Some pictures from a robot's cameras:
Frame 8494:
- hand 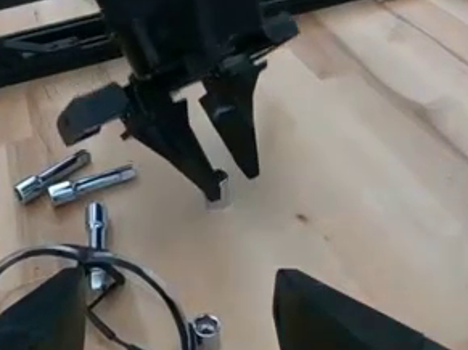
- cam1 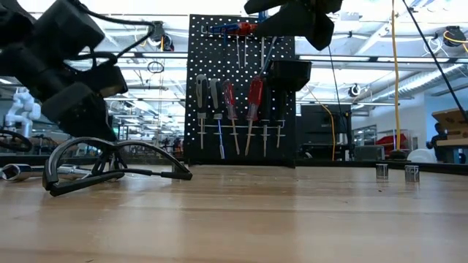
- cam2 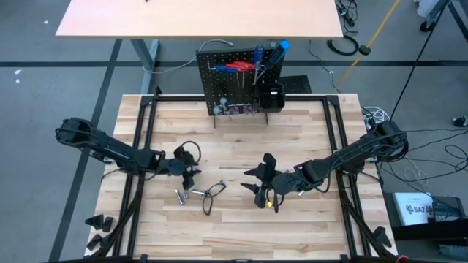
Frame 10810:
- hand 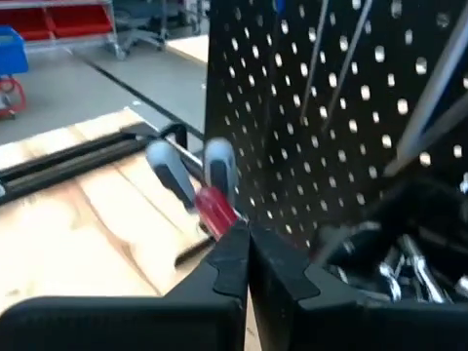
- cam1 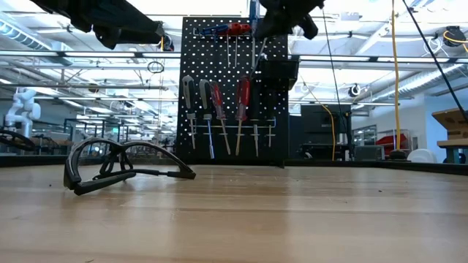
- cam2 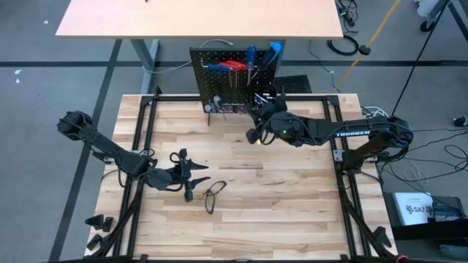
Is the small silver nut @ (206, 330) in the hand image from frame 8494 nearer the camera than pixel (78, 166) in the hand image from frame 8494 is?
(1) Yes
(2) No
(1) Yes
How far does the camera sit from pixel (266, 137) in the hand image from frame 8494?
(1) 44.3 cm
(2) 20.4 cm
(1) 44.3 cm
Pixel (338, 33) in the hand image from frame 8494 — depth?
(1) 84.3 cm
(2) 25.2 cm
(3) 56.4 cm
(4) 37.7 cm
(3) 56.4 cm
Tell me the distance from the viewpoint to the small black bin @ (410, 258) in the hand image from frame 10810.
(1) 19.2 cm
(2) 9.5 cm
(1) 19.2 cm
